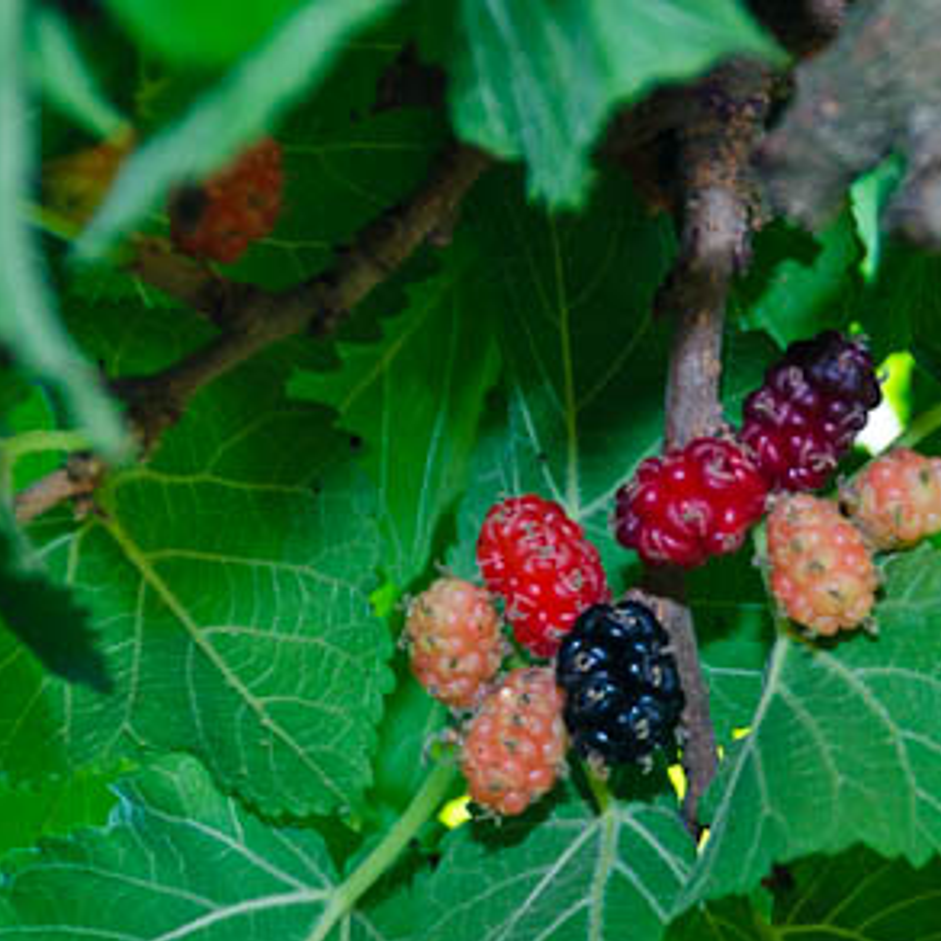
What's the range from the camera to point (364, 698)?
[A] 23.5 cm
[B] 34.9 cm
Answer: [B] 34.9 cm
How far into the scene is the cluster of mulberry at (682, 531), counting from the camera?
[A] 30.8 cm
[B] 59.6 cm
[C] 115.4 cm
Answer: [A] 30.8 cm
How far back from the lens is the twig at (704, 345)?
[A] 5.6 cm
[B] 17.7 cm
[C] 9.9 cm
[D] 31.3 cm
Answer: [D] 31.3 cm
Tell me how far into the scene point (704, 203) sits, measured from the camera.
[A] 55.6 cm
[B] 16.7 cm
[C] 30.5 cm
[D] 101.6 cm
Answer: [C] 30.5 cm
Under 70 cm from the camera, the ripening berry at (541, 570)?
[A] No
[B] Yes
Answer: [B] Yes
